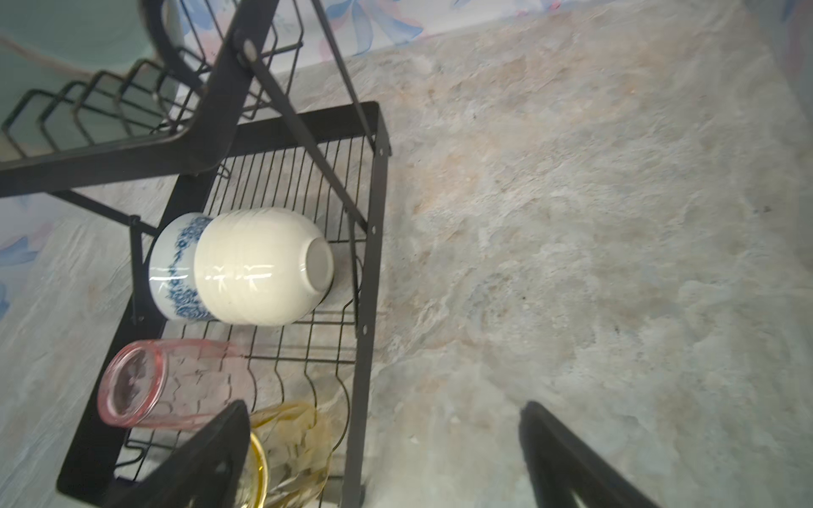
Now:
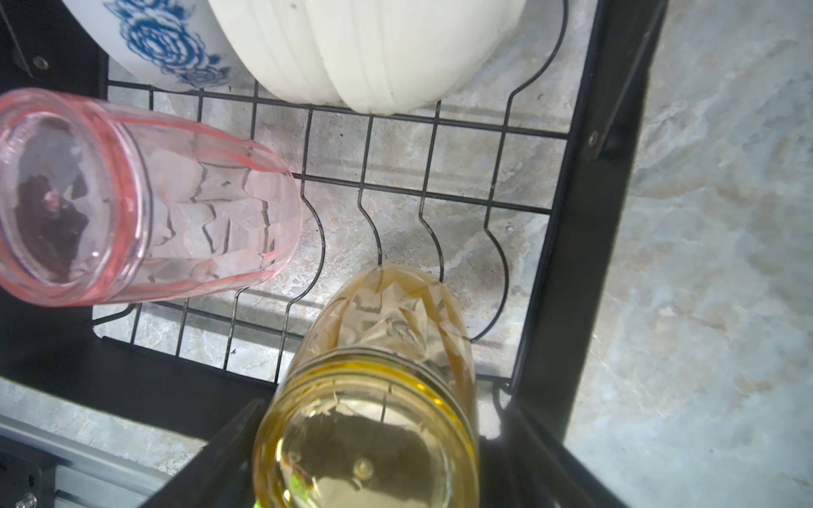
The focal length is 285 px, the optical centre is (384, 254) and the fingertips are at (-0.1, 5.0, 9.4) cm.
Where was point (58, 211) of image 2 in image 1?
[131, 385]
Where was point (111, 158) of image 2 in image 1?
[156, 362]
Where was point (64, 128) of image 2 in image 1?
[143, 352]
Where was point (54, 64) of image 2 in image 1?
[145, 316]
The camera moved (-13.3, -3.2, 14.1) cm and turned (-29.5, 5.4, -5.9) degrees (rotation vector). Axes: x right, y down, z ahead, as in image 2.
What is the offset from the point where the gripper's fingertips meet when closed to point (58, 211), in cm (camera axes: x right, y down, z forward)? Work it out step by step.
Same point in image 1: (131, 385)
Lens distortion: small, but non-square pixels can throw off triangulation
Depth ≈ 8.8 cm
Right of the camera = (x - centre x) * depth / focal length = (58 - 384) * 8.8 / 285 = -10.1 cm
Down from the camera = (y - centre y) * depth / focal length = (211 - 254) * 8.8 / 285 = -1.3 cm
Offset = (right, down, depth) - fingertips = (-10.1, -1.3, 8.8) - (-0.1, 5.0, 9.4) = (-10.0, -6.3, -0.6) cm
If I closed now, would that point be between the fingertips? no
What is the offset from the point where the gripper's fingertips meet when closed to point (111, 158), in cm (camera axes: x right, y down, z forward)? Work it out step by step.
Same point in image 1: (156, 362)
Lens distortion: small, but non-square pixels can throw off triangulation
Depth ≈ 8.3 cm
Right of the camera ≈ -8.0 cm
Down from the camera ≈ -2.6 cm
Offset = (right, down, depth) - fingertips = (-8.0, -2.6, 8.3) - (-0.1, 5.0, 9.4) = (-7.9, -7.6, -1.1) cm
If I closed now, would that point be between the fingertips? no
